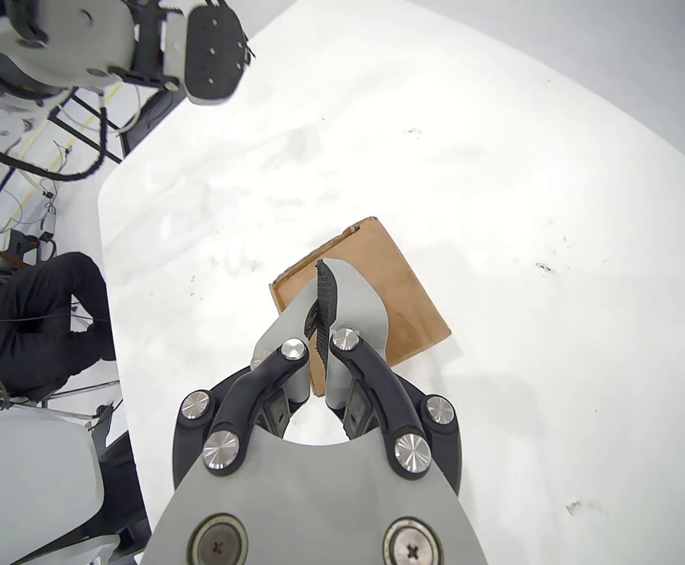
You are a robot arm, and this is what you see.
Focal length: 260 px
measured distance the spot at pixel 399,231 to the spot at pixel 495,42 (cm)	24
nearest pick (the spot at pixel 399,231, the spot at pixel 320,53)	spot at pixel 399,231
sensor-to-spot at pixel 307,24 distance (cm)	38
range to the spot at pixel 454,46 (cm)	26
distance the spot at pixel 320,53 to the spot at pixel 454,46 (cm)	18
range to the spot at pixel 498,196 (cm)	21
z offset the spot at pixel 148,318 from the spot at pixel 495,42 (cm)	9
